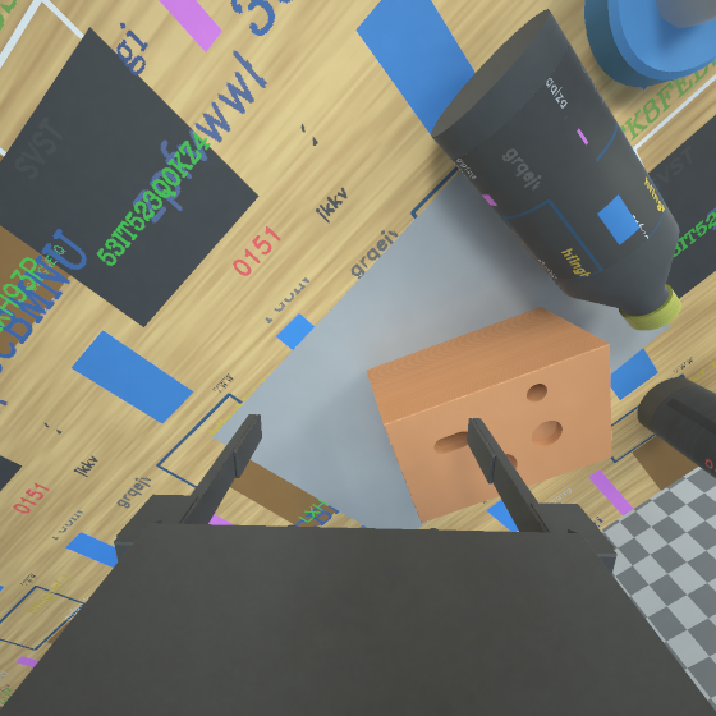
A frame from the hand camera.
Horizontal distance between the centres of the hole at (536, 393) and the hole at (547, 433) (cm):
3.4
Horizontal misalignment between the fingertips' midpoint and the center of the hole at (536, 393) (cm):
10.7
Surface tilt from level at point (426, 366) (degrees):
90
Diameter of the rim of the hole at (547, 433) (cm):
2.0
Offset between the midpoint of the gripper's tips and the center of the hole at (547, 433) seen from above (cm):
12.6
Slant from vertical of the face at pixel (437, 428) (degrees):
90
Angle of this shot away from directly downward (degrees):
27
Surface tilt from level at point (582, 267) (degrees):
49
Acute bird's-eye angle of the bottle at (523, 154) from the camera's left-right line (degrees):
42
